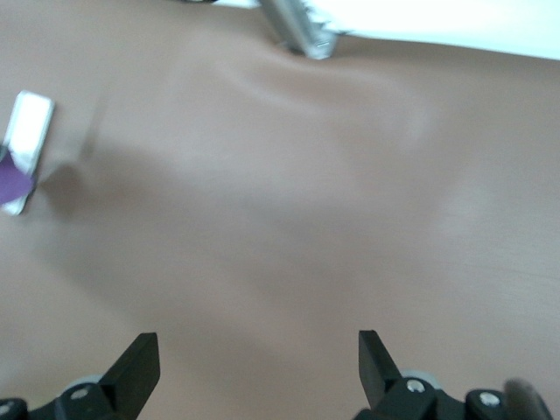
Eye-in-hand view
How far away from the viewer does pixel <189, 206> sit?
529 millimetres

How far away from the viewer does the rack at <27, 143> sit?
687 millimetres

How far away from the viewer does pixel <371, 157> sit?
430 millimetres

